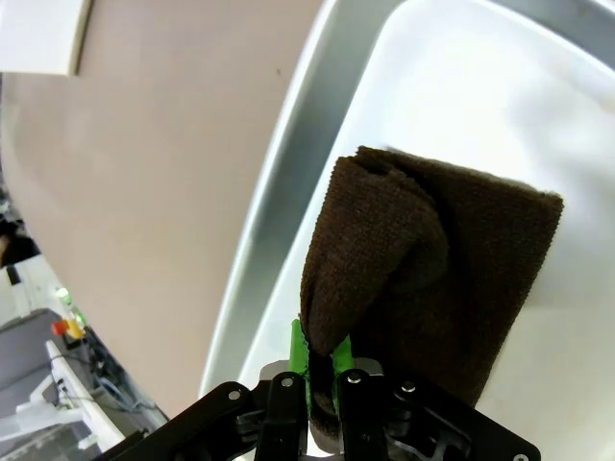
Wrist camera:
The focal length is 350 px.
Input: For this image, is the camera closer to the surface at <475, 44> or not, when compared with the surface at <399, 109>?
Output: Yes.
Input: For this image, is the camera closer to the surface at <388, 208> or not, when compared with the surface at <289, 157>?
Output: Yes.
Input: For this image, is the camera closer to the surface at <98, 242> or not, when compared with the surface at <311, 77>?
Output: No.
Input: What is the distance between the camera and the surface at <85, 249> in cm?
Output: 35.0
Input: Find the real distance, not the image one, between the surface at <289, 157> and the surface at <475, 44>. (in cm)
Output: 9.1
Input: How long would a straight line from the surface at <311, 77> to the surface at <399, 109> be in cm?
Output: 3.9
